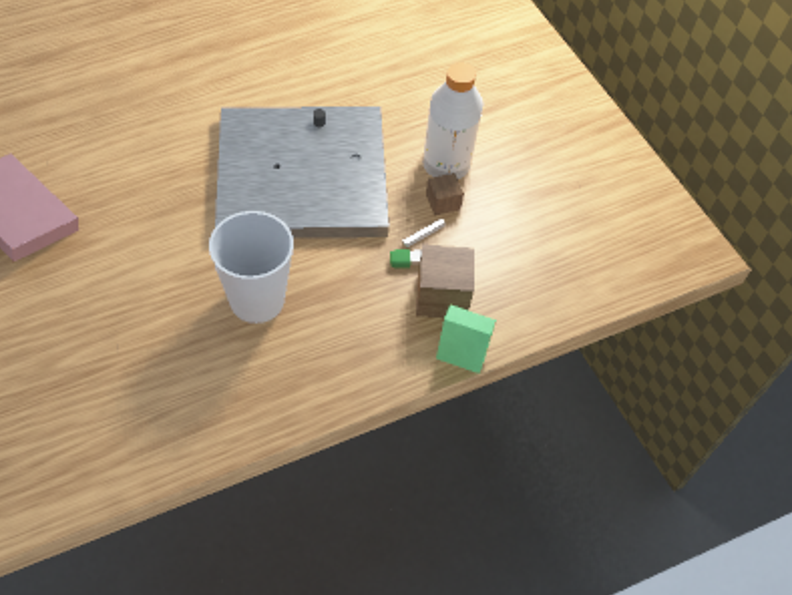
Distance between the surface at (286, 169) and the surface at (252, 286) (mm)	215
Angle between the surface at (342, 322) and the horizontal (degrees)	0
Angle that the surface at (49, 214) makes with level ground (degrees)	12
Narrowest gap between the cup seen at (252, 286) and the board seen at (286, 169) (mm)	50
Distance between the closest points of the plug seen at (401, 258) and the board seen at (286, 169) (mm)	25
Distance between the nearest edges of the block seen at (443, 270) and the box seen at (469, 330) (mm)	32
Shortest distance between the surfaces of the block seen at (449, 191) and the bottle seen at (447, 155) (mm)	14
